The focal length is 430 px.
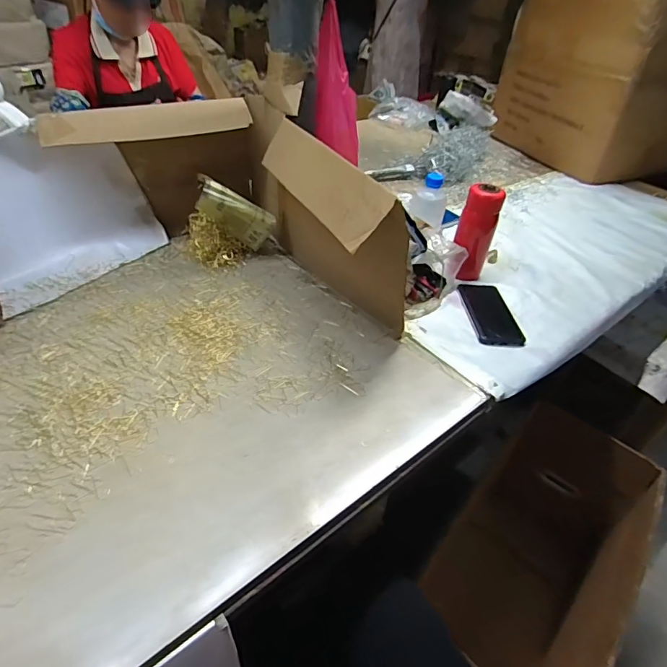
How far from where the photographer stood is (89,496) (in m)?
0.486

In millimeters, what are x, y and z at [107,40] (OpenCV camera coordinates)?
(-684, -890, 1309)

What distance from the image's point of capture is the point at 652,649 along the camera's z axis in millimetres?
1040

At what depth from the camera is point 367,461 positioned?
53.9 centimetres

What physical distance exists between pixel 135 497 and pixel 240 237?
0.546m

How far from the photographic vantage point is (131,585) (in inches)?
16.60

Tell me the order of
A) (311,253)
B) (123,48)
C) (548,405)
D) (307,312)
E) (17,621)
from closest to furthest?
(17,621)
(307,312)
(311,253)
(548,405)
(123,48)

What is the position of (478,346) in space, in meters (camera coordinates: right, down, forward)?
(0.243, 0.021, 0.724)

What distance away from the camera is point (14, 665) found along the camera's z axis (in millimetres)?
367

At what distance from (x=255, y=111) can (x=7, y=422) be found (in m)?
0.704

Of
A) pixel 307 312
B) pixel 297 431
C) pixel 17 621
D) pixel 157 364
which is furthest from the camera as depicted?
pixel 307 312

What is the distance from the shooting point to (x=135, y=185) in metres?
0.902

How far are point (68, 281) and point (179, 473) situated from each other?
0.503 meters

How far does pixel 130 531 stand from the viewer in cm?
46.1

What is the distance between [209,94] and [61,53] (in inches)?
53.56

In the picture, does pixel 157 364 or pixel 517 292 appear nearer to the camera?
pixel 157 364

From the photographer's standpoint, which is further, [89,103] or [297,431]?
[89,103]

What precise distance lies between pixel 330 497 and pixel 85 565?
0.257 metres

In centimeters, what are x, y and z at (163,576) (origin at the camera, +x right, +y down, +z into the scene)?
(-16.9, 24.2, 43.0)

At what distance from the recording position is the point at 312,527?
1.537ft

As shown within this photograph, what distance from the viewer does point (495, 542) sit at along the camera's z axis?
1.268m

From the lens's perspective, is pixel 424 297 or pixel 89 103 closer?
pixel 424 297

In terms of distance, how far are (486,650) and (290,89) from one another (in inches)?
62.72
